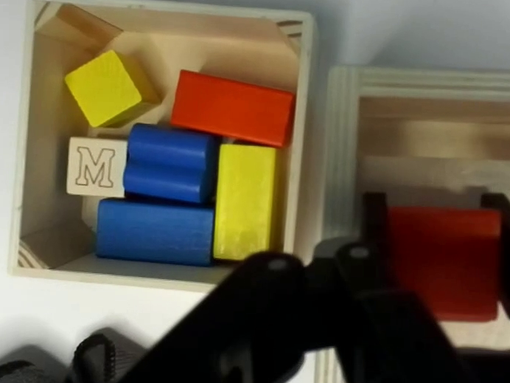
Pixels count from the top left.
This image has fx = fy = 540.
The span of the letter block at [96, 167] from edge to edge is 1.2 inches.
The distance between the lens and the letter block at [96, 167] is 11.1 inches.
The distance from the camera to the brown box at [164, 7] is 9.8 inches.
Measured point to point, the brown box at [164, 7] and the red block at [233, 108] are 2.3 inches apart.
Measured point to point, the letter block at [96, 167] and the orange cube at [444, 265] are 8.2 inches apart.
